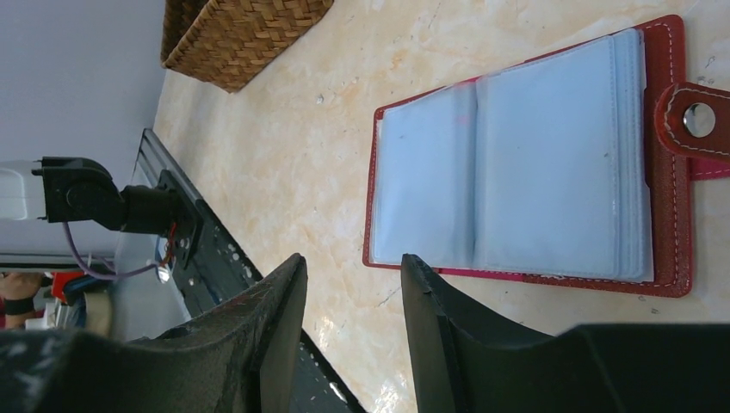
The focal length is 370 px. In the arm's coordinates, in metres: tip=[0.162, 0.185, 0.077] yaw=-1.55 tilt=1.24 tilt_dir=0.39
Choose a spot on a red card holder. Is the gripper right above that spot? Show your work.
Red card holder: at (672, 169)
Where the gripper would land: (453, 267)
Error right in the picture ~ 0.097 m
Error up in the picture ~ 0.030 m
Picture right, in the arm's axes = (cos(yaw), sin(yaw)) = (cos(-1.55), sin(-1.55)) = (0.021, -1.000)
Picture up, in the arm's axes = (-sin(yaw), cos(yaw)) = (1.000, 0.021)
Move = error right * picture right + error up * picture up = 0.097 * (0.021, -1.000) + 0.030 * (1.000, 0.021) = (0.032, -0.096) m
Target = tip + move = (0.162, 0.185) + (0.032, -0.096) = (0.194, 0.089) m
Distance to move = sqrt(0.032**2 + (-0.096)**2) = 0.101 m
Lined up (within 0.02 m)? 0.101 >= 0.02, so no
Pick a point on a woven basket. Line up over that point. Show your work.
Woven basket: at (226, 36)
Where the gripper would land: (453, 267)
Error right in the picture ~ -0.185 m
Error up in the picture ~ 0.207 m
Picture right, in the arm's axes = (cos(yaw), sin(yaw)) = (cos(-1.55), sin(-1.55)) = (0.021, -1.000)
Picture up, in the arm's axes = (-sin(yaw), cos(yaw)) = (1.000, 0.021)
Move = error right * picture right + error up * picture up = -0.185 * (0.021, -1.000) + 0.207 * (1.000, 0.021) = (0.203, 0.189) m
Target = tip + move = (0.162, 0.185) + (0.203, 0.189) = (0.365, 0.374) m
Distance to move = sqrt(0.203**2 + 0.189**2) = 0.277 m
Lined up before moving (within 0.02 m)? 0.277 >= 0.02, so no
